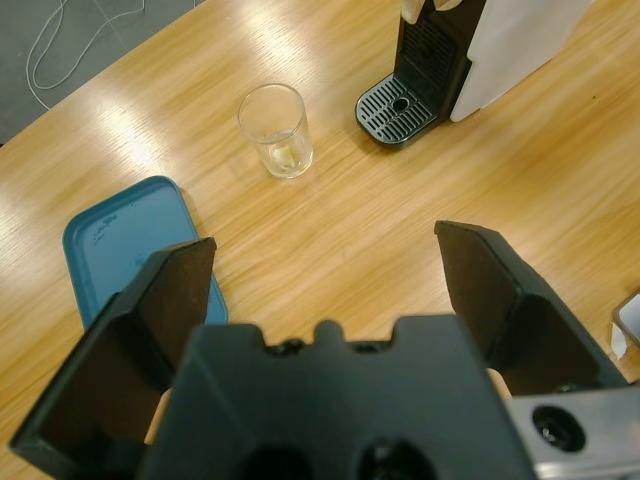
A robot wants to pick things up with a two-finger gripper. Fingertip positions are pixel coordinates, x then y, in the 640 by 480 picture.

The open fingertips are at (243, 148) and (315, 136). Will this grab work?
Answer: Yes

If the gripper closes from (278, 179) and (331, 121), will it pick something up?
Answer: No

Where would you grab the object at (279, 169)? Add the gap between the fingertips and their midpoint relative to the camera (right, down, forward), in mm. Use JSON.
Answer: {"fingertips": [[240, 143], [313, 112]], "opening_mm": 90, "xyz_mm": [-56, -148, 335]}

